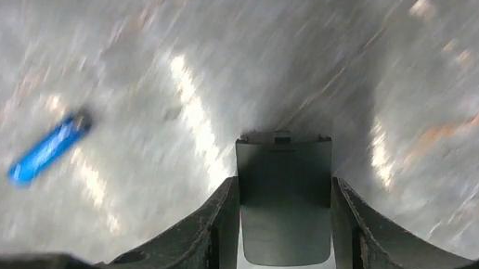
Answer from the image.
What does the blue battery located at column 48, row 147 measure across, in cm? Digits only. 1.0
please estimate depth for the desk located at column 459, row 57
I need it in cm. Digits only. 13.2
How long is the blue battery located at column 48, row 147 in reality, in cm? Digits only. 4.5
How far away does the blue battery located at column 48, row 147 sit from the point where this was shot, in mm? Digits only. 147
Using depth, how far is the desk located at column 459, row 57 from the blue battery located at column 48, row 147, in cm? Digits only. 16.5
